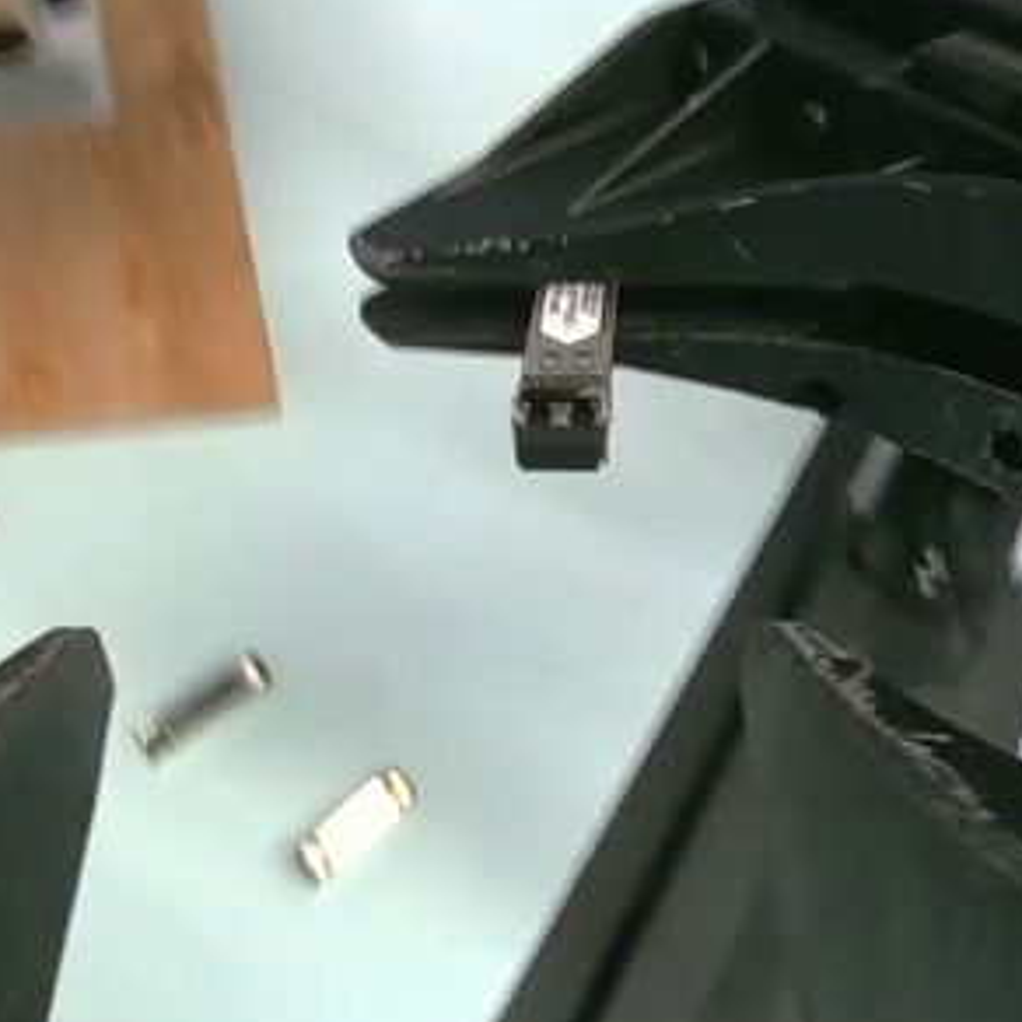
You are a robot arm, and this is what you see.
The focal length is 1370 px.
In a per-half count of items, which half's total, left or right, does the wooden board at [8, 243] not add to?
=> right
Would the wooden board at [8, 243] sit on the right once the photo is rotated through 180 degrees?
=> yes
